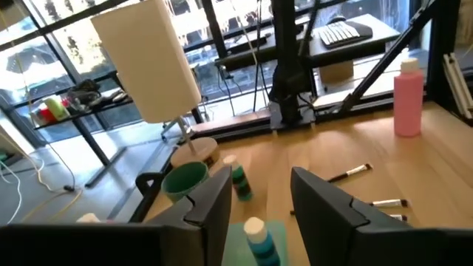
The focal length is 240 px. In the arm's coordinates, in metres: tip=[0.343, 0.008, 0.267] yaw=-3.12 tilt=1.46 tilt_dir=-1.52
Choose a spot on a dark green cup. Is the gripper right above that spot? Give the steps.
Dark green cup: at (186, 176)
Where the gripper would land: below the picture
Gap right in the picture ≈ -0.162 m
Gap up in the picture ≈ 0.281 m
Picture right, in the arm's axes = (cos(yaw), sin(yaw)) = (cos(-3.12), sin(-3.12)) = (-1.000, -0.022)
Picture up, in the arm's axes = (-sin(yaw), cos(yaw)) = (0.022, -1.000)
Move = gap right · picture right + gap up · picture up = -0.162 · (-1.000, -0.022) + 0.281 · (0.022, -1.000) = (0.168, -0.277) m
Target = tip + move = (0.343, 0.008) + (0.168, -0.277) = (0.511, -0.269) m
Length of the move = √(0.168² + (-0.277)²) = 0.324 m
Lined up (within 0.02 m)? 0.324 ≥ 0.02, so no
